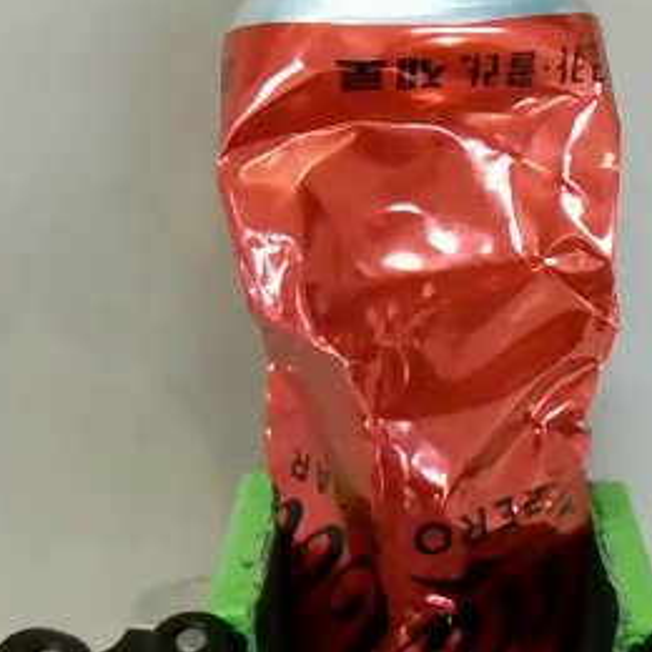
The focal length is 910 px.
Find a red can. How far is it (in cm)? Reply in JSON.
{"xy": [417, 166], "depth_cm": 11.8}
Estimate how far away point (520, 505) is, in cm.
12.6
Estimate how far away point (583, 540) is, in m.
0.132
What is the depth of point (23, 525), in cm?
17.7
